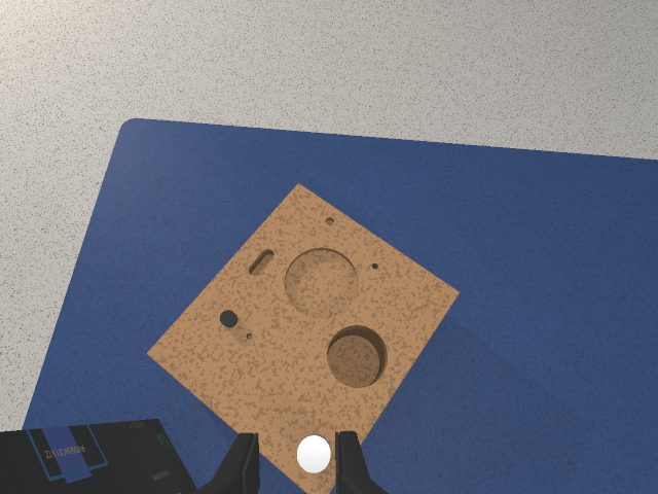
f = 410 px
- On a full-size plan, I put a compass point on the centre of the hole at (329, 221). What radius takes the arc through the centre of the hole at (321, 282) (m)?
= 0.047
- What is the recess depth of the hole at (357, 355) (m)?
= 0.043
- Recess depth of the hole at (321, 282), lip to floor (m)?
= 0.005
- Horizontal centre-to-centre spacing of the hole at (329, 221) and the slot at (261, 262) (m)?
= 0.058
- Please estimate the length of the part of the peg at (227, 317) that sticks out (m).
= 0.007
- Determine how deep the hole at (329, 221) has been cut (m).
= 0.005
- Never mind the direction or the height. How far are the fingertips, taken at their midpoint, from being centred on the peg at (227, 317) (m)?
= 0.087
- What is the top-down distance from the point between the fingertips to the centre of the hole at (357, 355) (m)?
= 0.053
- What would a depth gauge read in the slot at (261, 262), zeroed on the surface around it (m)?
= 0.011
